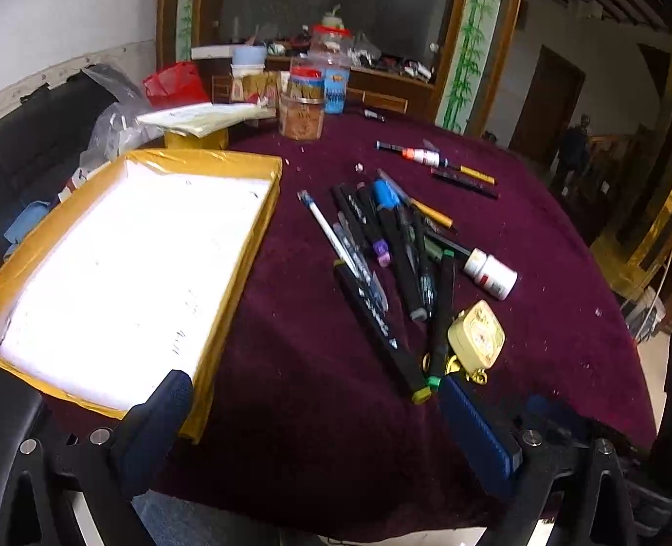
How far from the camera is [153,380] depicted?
0.526 ft

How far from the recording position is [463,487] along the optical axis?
15.3 cm

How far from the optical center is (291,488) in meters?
0.14

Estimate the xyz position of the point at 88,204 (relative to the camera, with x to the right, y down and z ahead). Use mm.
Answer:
(-293, -87, 261)

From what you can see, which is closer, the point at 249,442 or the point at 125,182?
the point at 249,442

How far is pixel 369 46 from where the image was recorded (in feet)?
3.84

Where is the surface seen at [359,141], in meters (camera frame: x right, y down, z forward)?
(0.049, -0.263, 0.557)

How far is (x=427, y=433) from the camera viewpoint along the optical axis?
0.18 metres

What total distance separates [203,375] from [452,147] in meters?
0.74

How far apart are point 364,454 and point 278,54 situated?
1.55m

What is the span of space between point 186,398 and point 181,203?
0.28 metres

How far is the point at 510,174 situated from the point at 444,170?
26.1cm

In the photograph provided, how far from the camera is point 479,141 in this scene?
816 mm

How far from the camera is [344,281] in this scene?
263 mm

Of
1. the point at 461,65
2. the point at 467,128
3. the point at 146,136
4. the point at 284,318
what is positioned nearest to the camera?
the point at 284,318

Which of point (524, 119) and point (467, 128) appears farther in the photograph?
point (524, 119)

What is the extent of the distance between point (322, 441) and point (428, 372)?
0.306 feet

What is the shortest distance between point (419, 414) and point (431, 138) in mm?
687

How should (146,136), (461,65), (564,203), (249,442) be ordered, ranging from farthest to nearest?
(564,203)
(461,65)
(146,136)
(249,442)

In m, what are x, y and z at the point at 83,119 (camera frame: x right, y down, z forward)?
(-1.046, -0.672, 0.796)

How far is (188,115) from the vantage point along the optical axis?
0.40 meters

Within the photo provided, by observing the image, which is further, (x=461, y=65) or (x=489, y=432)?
(x=461, y=65)

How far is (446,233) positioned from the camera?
1.215 feet
